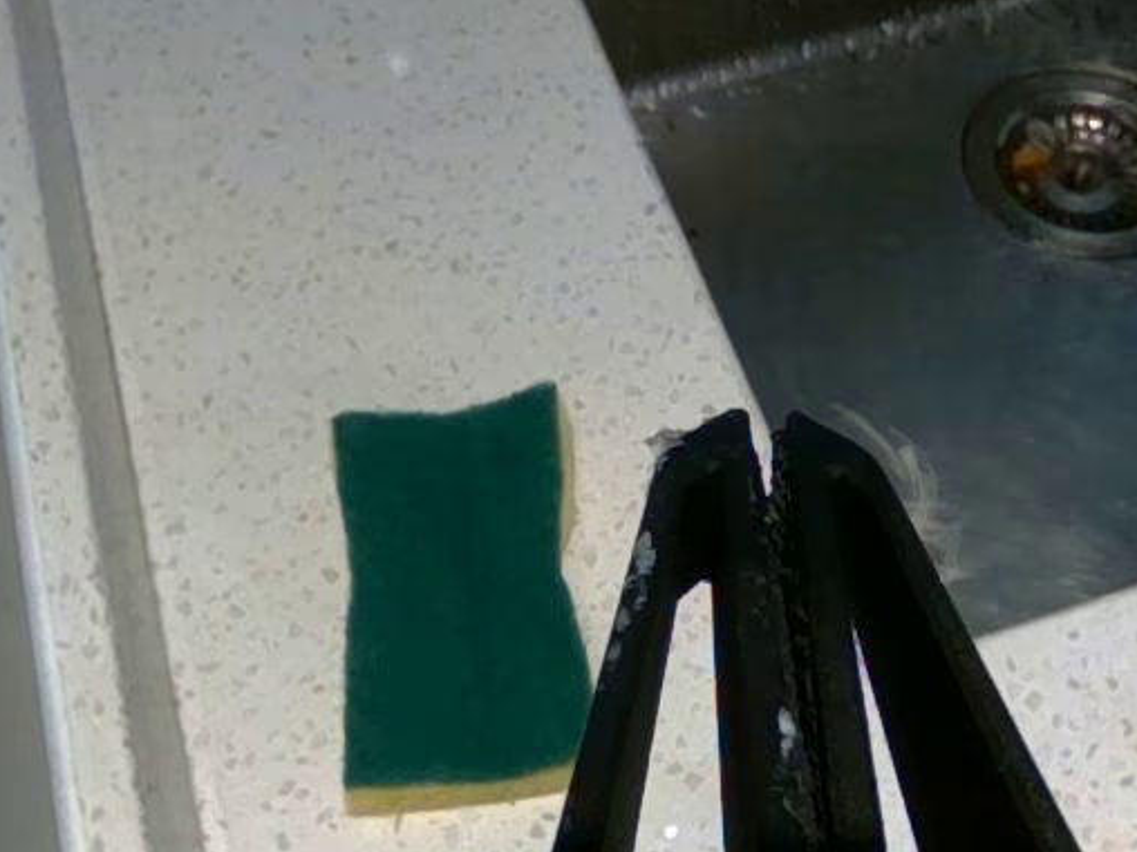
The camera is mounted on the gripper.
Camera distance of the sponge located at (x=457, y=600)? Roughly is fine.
Close to 0.34 metres.

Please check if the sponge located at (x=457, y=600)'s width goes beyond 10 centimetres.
No

